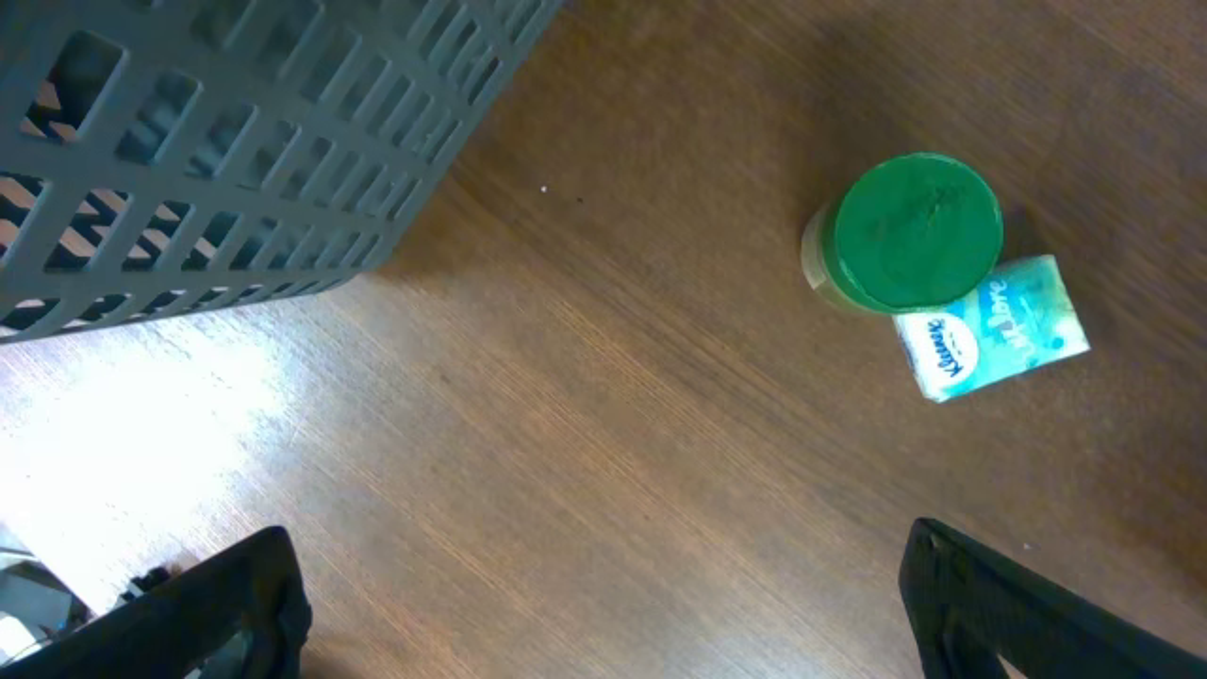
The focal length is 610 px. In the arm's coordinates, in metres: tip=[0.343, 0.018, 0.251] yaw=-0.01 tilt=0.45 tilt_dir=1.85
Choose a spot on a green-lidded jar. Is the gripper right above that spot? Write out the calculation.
Green-lidded jar: pixel (902, 244)
Going straight down, the gripper lands at: (666, 390)
Gap right in the image ≈ 0.099 m
Gap up in the image ≈ 0.072 m
Image right, in the arm's axes = (cos(yaw), sin(yaw)) = (cos(-0.01), sin(-0.01)) = (1.000, -0.010)
Image up, in the arm's axes = (-sin(yaw), cos(yaw)) = (0.010, 1.000)
Move = gap right × image right + gap up × image up = 0.099 × (1.000, -0.010) + 0.072 × (0.010, 1.000) = (0.100, 0.071) m
New position = tip + move = (0.343, 0.018) + (0.100, 0.071) = (0.443, 0.089) m
Distance to move = √(0.100² + 0.071²) = 0.123 m
Lined up (within 0.02 m)? 0.123 ≥ 0.02, so no
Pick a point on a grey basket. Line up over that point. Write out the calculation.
Grey basket: pixel (236, 131)
Going straight down, the gripper lands at: (666, 390)
Gap right in the image ≈ -0.125 m
Gap up in the image ≈ 0.094 m
Image right, in the arm's axes = (cos(yaw), sin(yaw)) = (cos(-0.01), sin(-0.01)) = (1.000, -0.010)
Image up, in the arm's axes = (-sin(yaw), cos(yaw)) = (0.010, 1.000)
Move = gap right × image right + gap up × image up = -0.125 × (1.000, -0.010) + 0.094 × (0.010, 1.000) = (-0.124, 0.095) m
New position = tip + move = (0.343, 0.018) + (-0.124, 0.095) = (0.219, 0.113) m
Distance to move = √((-0.124)² + 0.095²) = 0.156 m
Lined up already (within 0.02 m)? 0.156 ≥ 0.02, so no
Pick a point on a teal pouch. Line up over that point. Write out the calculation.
Teal pouch: pixel (1000, 332)
Going straight down, the gripper lands at: (666, 390)
Gap right in the image ≈ 0.164 m
Gap up in the image ≈ 0.036 m
Image right, in the arm's axes = (cos(yaw), sin(yaw)) = (cos(-0.01), sin(-0.01)) = (1.000, -0.010)
Image up, in the arm's axes = (-sin(yaw), cos(yaw)) = (0.010, 1.000)
Move = gap right × image right + gap up × image up = 0.164 × (1.000, -0.010) + 0.036 × (0.010, 1.000) = (0.164, 0.034) m
New position = tip + move = (0.343, 0.018) + (0.164, 0.034) = (0.507, 0.052) m
Distance to move = √(0.164² + 0.034²) = 0.167 m
Lined up already (within 0.02 m)? 0.167 ≥ 0.02, so no
